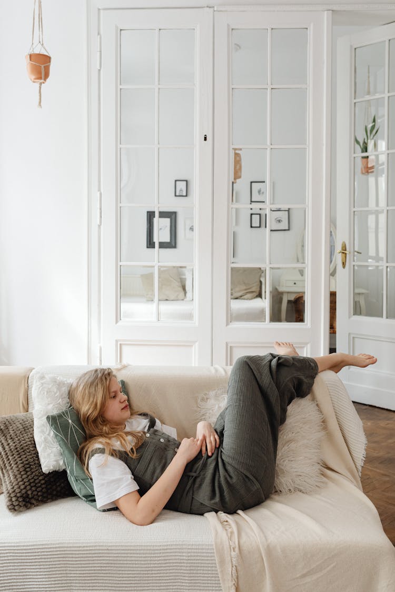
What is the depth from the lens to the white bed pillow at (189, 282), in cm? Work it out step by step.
Edges: (189, 267), (189, 300)
Physical size across the line of sight ≈ 21.9 cm
Size in pixels = 300 − 267 = 33 px
Focal length ≈ 550 px
Depth = focal length × physical size / size in pixels = 550 × 21.9 / 33 = 365.0 cm
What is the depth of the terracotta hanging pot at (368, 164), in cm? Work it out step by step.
Edges: (367, 156), (367, 175)
Physical size across the line of sight ≈ 14.1 cm
Size in pixels = 175 − 156 = 19 px
Depth = focal length × physical size / size in pixels = 550 × 14.1 / 19 = 408.2 cm
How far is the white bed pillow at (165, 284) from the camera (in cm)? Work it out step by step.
Edges: (141, 284), (182, 284)
Physical size across the line of sight ≈ 26.6 cm
Size in pixels = 182 − 141 = 41 px
Depth = focal length × physical size / size in pixels = 550 × 26.6 / 41 = 356.8 cm
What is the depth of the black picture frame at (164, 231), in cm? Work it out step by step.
Edges: (161, 211), (161, 248)
Physical size across the line of sight ≈ 24.4 cm
Size in pixels = 248 − 211 = 37 px
Depth = focal length × physical size / size in pixels = 550 × 24.4 / 37 = 362.7 cm
